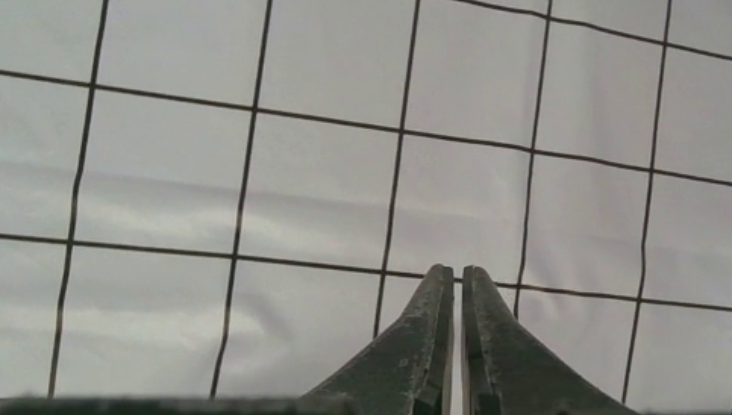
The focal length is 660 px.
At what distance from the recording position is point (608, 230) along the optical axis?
390mm

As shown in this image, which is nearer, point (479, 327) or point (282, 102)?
point (479, 327)

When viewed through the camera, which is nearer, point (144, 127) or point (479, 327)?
point (479, 327)

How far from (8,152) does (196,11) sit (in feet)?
0.388

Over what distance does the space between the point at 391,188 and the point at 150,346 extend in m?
0.153

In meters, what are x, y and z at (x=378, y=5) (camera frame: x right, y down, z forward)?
(0.008, -0.116, 0.377)

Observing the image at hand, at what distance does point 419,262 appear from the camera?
378 millimetres

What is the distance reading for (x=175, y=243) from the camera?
1.200ft

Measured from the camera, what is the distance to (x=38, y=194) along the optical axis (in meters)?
0.359

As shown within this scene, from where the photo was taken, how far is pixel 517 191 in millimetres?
384

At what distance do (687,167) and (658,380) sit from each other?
138 mm

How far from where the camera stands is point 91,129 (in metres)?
0.362

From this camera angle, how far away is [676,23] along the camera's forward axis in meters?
0.396

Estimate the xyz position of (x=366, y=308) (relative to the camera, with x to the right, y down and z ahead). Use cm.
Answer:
(0.1, 5.7, 37.4)

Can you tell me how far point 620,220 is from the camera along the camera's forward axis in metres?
0.390

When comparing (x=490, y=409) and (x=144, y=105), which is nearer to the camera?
(x=490, y=409)

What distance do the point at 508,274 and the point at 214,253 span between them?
166 millimetres
